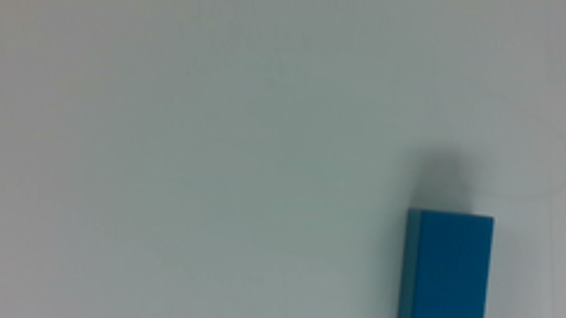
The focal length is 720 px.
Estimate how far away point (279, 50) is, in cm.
31.5
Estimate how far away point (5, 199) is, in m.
0.318
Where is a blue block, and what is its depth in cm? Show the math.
Location: (446, 253)
Opposite edges: (401, 282), (485, 291)
Apparent span = √((485 - 401)² + (291 - 282)²) = 84 px
Physical span ≈ 3.5 cm
Depth = focal length · physical span / apparent span = 720 · 3.5 / 84 = 30.0 cm
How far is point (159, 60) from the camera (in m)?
0.315
